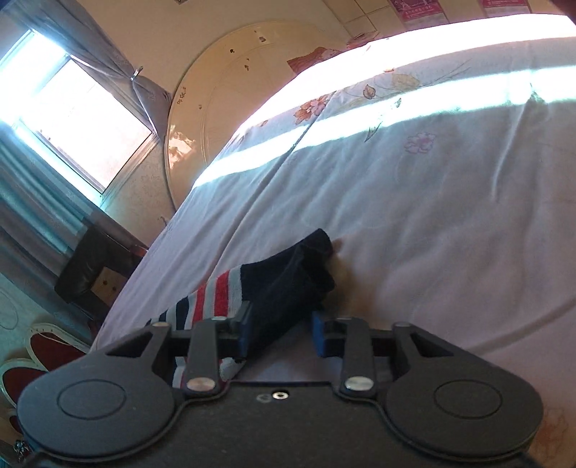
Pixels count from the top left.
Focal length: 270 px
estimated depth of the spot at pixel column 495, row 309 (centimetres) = 7.4
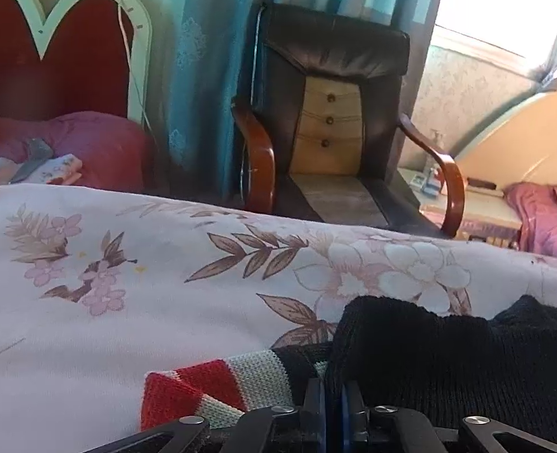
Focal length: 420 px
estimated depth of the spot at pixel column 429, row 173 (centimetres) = 139.2
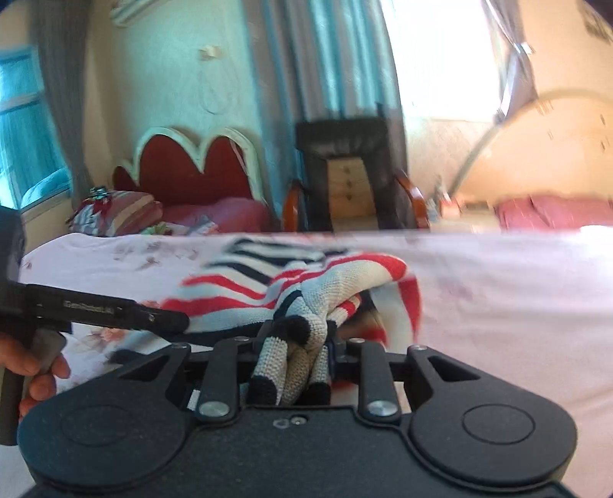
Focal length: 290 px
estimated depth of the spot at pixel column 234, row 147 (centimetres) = 156.8
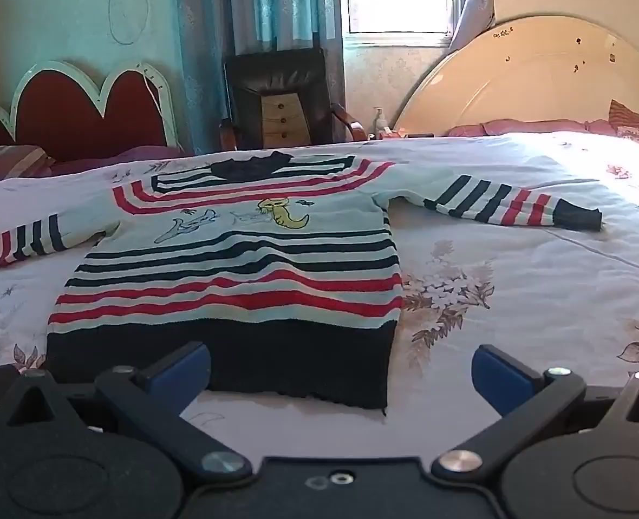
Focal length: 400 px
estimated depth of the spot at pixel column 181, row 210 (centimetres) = 60.9
